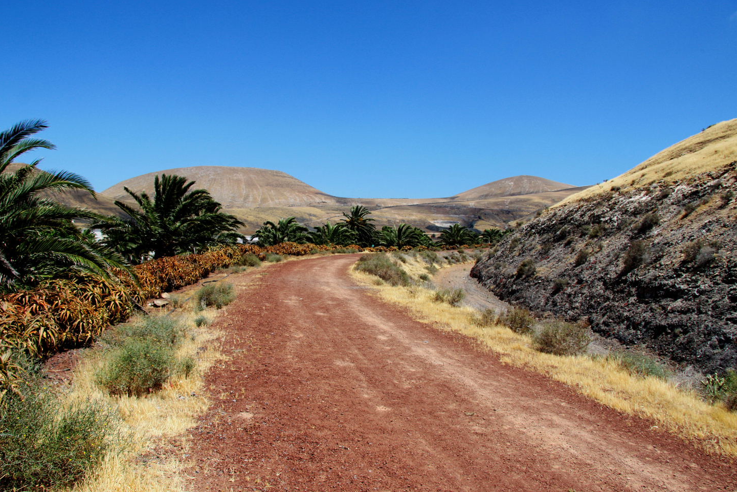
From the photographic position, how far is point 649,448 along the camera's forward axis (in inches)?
180

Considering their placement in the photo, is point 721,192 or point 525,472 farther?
point 721,192

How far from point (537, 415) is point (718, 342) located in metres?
7.06

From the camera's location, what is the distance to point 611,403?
580 centimetres

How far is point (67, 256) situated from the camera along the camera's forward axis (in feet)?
22.5

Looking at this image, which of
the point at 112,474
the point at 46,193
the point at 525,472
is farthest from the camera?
the point at 46,193

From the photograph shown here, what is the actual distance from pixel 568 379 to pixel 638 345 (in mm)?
6259

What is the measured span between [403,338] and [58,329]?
21.4 ft

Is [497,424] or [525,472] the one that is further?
[497,424]

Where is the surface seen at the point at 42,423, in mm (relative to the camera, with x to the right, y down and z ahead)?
(-2842, 1547, 3214)

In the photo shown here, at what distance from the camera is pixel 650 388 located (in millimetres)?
6414

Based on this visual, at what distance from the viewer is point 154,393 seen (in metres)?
5.23

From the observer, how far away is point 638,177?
65.9ft

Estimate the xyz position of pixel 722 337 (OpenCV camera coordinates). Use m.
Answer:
(8.17, 2.11, 9.22)

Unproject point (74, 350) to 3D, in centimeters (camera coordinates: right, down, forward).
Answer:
(-502, 179, 629)

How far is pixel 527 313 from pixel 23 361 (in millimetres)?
11290

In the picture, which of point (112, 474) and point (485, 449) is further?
point (485, 449)

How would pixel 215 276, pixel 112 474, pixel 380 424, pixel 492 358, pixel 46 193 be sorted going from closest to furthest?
pixel 112 474 < pixel 380 424 < pixel 492 358 < pixel 46 193 < pixel 215 276

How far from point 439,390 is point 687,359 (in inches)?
301

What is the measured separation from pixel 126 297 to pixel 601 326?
1405cm

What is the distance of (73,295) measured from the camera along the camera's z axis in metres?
6.79

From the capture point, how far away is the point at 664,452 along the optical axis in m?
4.49

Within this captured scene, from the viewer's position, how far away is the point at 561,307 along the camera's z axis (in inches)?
608
